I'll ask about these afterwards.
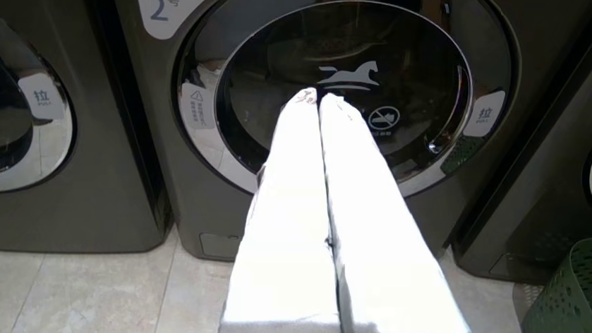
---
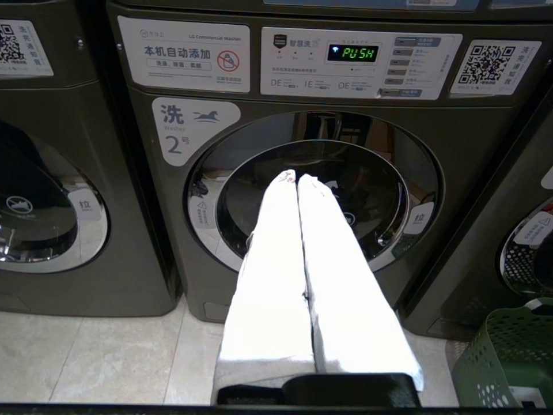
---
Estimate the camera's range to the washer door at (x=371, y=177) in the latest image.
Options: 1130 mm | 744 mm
744 mm
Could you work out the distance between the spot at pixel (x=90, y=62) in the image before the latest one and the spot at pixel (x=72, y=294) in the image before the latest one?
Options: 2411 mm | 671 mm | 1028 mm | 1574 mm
671 mm
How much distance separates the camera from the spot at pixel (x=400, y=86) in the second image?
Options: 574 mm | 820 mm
574 mm
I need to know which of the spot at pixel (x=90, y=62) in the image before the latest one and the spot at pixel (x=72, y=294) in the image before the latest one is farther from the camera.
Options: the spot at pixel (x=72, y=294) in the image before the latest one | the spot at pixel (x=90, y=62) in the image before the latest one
the spot at pixel (x=72, y=294) in the image before the latest one
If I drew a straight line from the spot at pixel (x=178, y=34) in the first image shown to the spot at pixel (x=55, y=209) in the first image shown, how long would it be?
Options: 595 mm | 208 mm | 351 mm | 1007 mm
595 mm
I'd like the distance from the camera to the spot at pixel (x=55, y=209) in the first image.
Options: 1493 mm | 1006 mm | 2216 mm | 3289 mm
1006 mm
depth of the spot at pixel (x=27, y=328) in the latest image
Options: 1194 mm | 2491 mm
1194 mm
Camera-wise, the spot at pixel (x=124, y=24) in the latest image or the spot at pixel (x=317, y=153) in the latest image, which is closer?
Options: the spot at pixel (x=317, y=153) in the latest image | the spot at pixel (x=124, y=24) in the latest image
the spot at pixel (x=124, y=24) in the latest image
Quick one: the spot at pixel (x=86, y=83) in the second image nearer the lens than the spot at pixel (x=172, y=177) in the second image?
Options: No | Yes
Yes
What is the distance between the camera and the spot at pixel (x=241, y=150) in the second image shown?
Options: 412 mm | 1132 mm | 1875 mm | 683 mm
683 mm
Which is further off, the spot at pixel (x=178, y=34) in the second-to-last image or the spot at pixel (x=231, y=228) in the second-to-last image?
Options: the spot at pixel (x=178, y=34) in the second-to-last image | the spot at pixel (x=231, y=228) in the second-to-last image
the spot at pixel (x=231, y=228) in the second-to-last image
